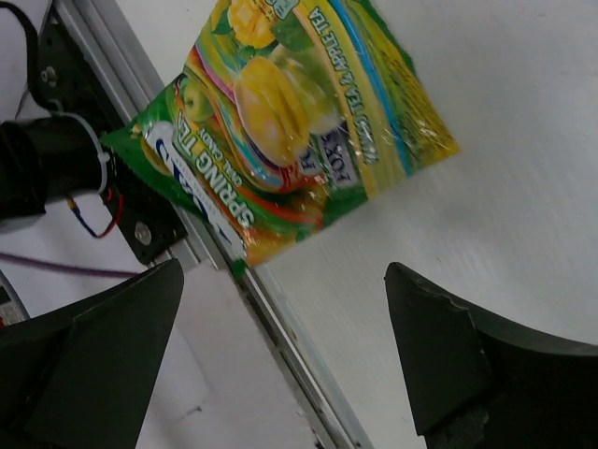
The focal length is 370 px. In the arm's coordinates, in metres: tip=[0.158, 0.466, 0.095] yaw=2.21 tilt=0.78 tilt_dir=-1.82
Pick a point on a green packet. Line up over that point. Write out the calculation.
Green packet: at (297, 112)
Where the gripper would land: (353, 228)
Gap right in the image ≈ -0.015 m
Gap up in the image ≈ 0.061 m
Image right, in the arm's axes = (cos(yaw), sin(yaw)) = (cos(2.21), sin(2.21)) = (-0.597, 0.803)
Image up, in the arm's axes = (-sin(yaw), cos(yaw)) = (-0.803, -0.597)
Move = gap right × image right + gap up × image up = -0.015 × (-0.597, 0.803) + 0.061 × (-0.803, -0.597) = (-0.040, -0.048) m
Goal = tip + move = (0.158, 0.466) + (-0.040, -0.048) = (0.118, 0.418) m
Length of the move = √((-0.040)² + (-0.048)²) = 0.062 m
Lined up before moving (within 0.02 m)? 0.062 ≥ 0.02, so no
